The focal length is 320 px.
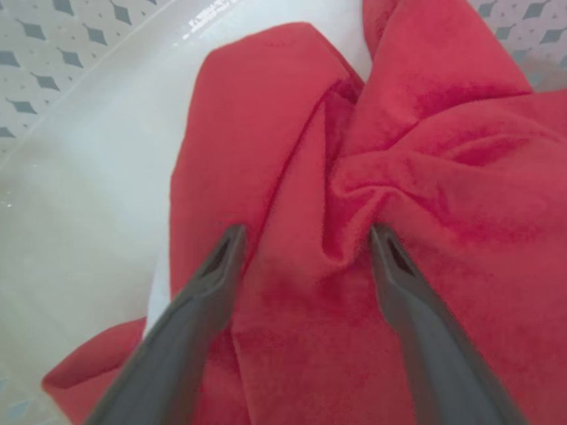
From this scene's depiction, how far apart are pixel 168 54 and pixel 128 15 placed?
21 mm

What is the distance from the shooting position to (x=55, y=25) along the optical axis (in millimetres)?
119

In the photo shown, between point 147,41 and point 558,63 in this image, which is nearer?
point 558,63

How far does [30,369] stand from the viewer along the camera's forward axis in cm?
13.7

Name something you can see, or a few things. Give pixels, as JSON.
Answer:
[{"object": "red clothing", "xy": [443, 188]}]

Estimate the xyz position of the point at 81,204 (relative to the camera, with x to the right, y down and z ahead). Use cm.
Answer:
(-9.0, -0.3, 14.6)

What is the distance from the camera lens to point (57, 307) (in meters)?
0.147

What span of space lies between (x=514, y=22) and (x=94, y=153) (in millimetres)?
185

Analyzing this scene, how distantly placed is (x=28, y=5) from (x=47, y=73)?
0.028m

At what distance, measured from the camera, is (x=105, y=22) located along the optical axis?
0.131 meters

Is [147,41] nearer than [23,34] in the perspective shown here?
No

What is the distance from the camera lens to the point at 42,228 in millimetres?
144

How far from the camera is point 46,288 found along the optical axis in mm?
146

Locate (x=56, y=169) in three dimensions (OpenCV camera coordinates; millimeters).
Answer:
(-100, -19, 145)

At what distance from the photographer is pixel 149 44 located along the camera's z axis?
145mm

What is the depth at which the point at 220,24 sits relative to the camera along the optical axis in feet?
0.491

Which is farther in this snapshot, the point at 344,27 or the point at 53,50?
the point at 344,27

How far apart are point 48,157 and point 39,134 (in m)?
0.010
